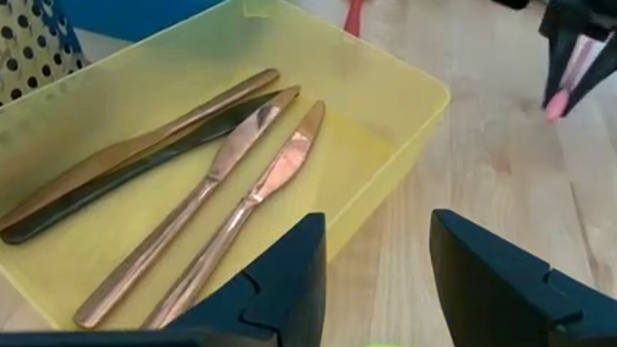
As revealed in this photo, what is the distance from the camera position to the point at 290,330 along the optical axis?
0.065 m

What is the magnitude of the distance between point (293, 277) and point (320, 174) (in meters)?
0.264

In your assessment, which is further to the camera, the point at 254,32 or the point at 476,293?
the point at 254,32

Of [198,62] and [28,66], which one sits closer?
[28,66]

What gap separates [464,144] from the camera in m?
0.369

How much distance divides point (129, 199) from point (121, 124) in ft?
0.202

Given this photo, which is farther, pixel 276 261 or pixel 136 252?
pixel 136 252

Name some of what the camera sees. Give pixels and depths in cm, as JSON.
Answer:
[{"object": "darker knife", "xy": [126, 170], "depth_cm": 32.1}]

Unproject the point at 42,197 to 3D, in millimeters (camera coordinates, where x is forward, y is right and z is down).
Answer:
(300, -166, 15)

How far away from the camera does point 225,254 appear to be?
11.44 inches

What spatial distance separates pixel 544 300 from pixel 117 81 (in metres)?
0.310

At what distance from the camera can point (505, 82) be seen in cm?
43.0

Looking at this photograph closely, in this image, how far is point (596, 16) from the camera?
32.1 cm

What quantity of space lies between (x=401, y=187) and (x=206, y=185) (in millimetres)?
136

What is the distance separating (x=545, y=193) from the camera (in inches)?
13.46

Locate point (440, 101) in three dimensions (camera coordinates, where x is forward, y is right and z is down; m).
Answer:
(0.310, 0.089, -0.049)

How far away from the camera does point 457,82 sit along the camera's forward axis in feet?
1.389

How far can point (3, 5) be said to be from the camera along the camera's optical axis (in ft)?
0.840
